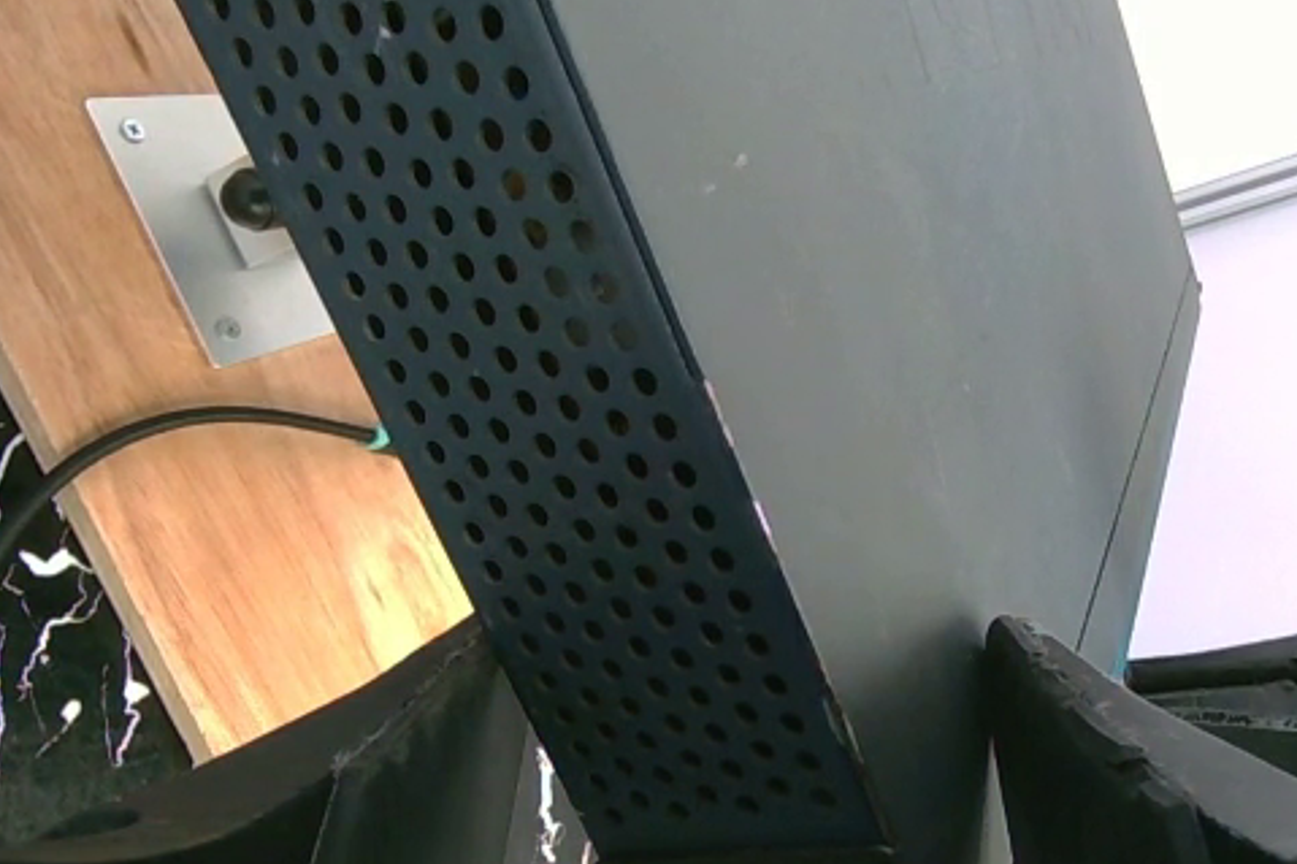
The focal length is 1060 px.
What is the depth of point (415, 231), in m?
0.105
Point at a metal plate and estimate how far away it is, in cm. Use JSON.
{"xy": [166, 144], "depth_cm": 38.4}
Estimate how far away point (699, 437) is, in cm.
10.3
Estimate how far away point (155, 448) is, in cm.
36.1
